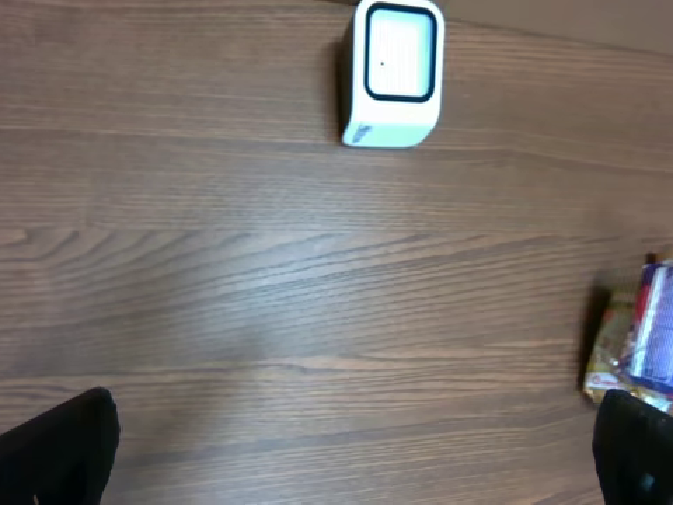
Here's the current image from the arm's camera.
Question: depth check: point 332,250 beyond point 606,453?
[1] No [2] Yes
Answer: [2] Yes

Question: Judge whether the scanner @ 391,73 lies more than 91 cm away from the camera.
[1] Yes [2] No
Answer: [2] No

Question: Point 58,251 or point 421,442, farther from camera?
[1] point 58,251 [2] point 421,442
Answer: [2] point 421,442

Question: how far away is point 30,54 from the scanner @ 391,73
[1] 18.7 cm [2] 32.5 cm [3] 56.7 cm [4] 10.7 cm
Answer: [2] 32.5 cm

